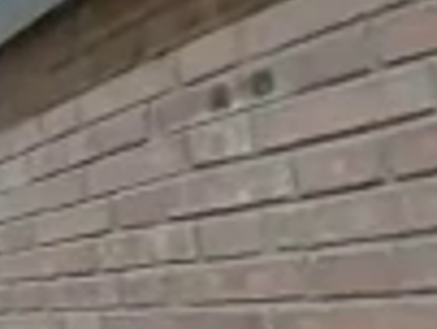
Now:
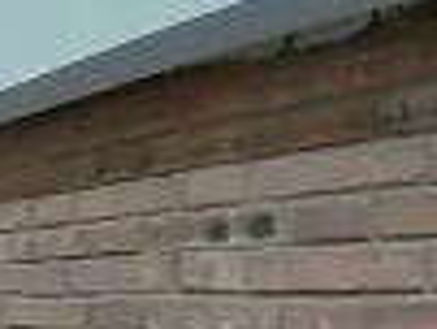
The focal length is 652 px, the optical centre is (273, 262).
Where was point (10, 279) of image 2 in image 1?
[33, 199]
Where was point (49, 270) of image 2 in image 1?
[67, 180]
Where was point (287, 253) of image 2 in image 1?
[291, 104]
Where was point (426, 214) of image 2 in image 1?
[424, 31]
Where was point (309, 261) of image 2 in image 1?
[314, 107]
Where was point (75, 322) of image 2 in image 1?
[100, 225]
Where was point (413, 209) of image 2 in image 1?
[409, 29]
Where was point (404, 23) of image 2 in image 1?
out of view
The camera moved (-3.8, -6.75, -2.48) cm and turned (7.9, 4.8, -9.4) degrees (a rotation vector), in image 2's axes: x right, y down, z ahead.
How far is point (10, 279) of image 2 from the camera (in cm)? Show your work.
In image 1: (33, 199)
Lens distortion: too large to triangulate
Estimated depth ≈ 112.0 cm
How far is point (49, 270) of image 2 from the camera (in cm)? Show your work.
In image 1: (67, 180)
Lens distortion: too large to triangulate
Estimated depth ≈ 104.9 cm
